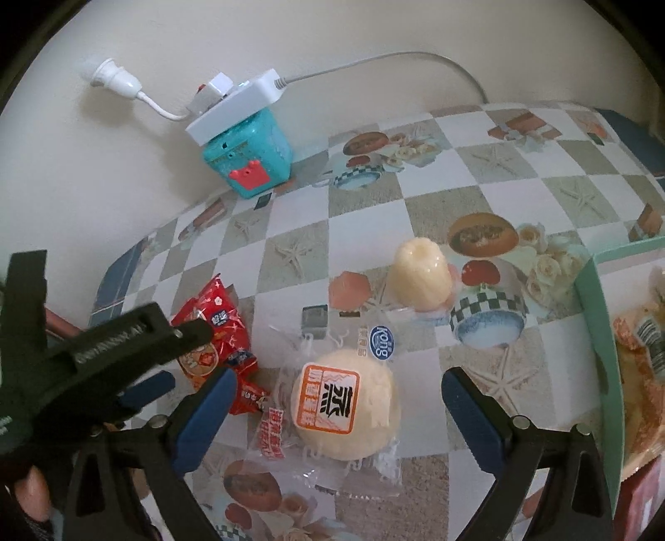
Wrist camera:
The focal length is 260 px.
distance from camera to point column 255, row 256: 9.1 in
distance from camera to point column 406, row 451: 4.6 in
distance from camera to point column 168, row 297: 10.6 in
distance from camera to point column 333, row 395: 4.2 in
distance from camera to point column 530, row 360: 4.4 in
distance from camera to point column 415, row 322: 5.9 in
